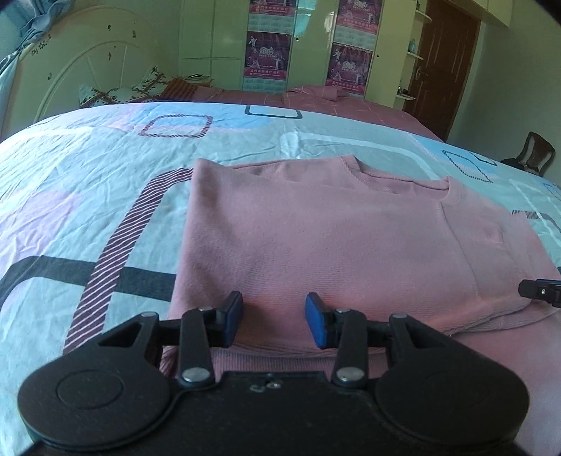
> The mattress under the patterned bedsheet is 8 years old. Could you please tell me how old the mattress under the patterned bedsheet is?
8 years old.
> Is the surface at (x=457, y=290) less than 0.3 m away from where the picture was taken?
Yes
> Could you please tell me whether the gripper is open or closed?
It is open.
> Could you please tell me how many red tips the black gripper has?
None; its two tips are blue.
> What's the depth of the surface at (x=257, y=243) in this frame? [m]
0.193 m
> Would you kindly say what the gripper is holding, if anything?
It doesn't appear to be holding anything, though its fingers are at the near edge of the folded pink fabric.
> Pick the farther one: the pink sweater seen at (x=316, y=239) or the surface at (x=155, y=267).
The pink sweater seen at (x=316, y=239)
